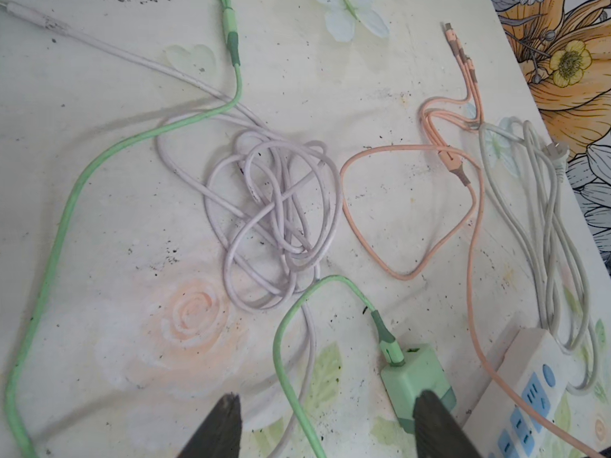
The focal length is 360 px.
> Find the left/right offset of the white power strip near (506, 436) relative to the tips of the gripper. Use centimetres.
Right: 13.9 cm.
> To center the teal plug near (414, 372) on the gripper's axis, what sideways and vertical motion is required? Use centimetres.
Right: 6.1 cm / down: 11.7 cm.
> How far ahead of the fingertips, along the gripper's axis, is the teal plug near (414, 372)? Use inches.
Roughly 4.4 in.
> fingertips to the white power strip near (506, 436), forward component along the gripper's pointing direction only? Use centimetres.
Roughly 11.1 cm.
